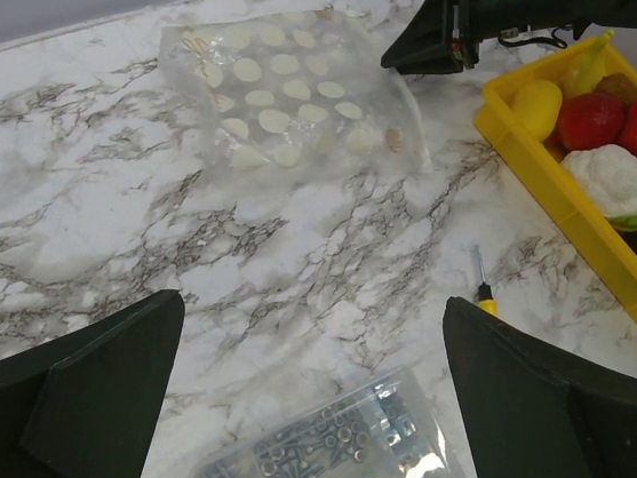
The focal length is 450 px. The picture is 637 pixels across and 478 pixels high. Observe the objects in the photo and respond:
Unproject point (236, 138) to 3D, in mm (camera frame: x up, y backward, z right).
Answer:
(112, -507, -92)

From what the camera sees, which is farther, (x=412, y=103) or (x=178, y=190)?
(x=412, y=103)

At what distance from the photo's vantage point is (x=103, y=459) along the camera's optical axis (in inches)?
3.88

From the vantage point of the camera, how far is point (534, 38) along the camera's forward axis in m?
0.678

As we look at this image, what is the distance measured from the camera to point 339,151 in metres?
0.527

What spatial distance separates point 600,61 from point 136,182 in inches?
23.86

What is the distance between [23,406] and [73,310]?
1.205 feet

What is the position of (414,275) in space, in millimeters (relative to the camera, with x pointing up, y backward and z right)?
(-39, -479, 103)

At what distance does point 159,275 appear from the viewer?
425 millimetres

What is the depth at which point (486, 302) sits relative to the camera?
0.466 m

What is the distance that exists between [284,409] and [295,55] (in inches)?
16.83

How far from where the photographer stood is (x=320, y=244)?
472 millimetres

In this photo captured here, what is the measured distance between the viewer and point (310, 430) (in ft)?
1.280

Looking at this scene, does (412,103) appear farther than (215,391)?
Yes

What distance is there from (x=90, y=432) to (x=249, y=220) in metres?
0.380

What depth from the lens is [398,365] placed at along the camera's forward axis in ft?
1.423

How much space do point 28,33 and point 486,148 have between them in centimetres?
55.8

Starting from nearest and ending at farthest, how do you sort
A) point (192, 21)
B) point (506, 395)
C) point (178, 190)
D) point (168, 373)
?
point (506, 395), point (168, 373), point (178, 190), point (192, 21)

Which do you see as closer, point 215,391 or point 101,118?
point 215,391

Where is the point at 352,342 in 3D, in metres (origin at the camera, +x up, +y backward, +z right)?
(-0.101, -0.434, 0.034)

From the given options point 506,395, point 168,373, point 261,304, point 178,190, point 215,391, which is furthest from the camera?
point 178,190

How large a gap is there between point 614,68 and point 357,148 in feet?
1.286

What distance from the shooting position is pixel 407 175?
0.532m
